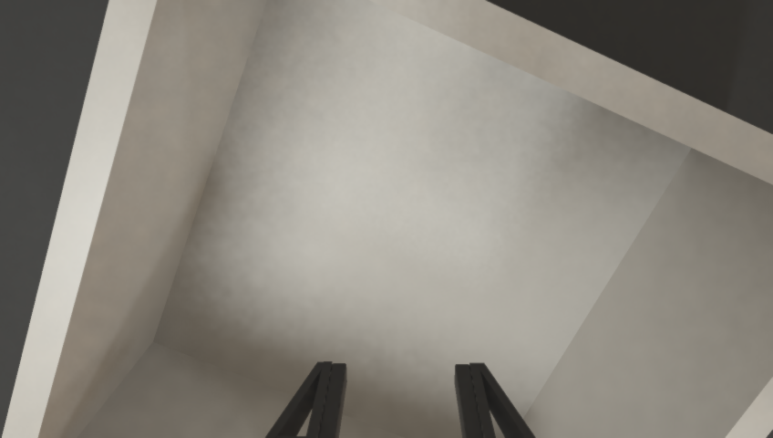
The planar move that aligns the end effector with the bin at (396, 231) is 0.1cm left and 0.3cm up.
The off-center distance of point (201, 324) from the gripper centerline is 5.7cm left.
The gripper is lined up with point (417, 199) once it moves 0.4cm right and 1.2cm up.
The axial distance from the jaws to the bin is 5.9cm.
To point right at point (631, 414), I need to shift 5.0cm right and 2.3cm down.
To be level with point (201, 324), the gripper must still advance 6.0cm.
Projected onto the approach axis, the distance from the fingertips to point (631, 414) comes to 2.0cm.
